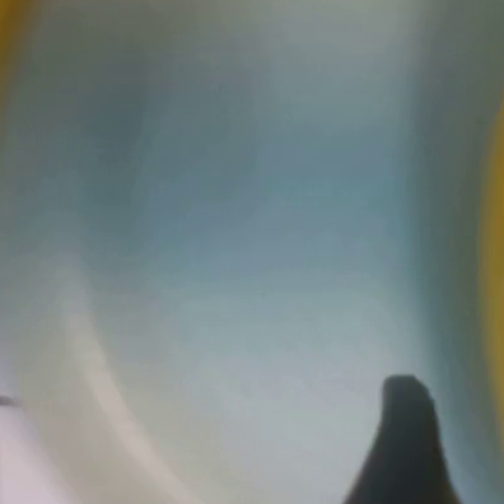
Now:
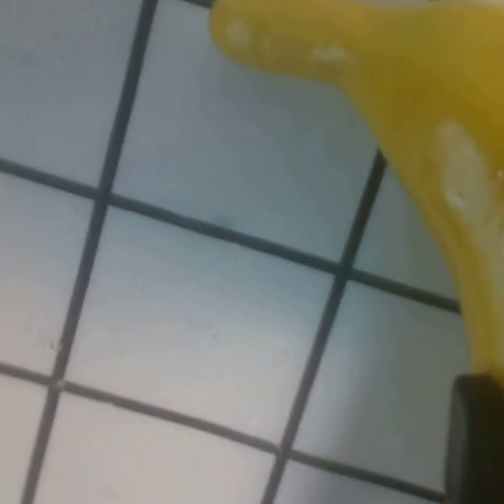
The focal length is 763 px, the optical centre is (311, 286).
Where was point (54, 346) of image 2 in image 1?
out of view
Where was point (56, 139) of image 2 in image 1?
out of view
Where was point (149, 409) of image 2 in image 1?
out of view
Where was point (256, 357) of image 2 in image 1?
out of view
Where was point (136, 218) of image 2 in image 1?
out of view
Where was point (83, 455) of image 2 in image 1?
out of view
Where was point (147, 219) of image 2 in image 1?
out of view
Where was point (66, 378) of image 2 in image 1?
out of view
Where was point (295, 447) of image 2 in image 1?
out of view
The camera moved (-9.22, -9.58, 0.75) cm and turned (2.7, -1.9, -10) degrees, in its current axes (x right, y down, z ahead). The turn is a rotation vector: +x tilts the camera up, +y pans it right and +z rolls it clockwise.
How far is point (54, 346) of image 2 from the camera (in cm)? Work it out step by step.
In image 1: out of view, so can't triangulate
Estimated depth: about 15.0 cm
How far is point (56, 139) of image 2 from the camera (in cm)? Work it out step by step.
In image 1: out of view, so can't triangulate
Estimated depth: about 14.1 cm
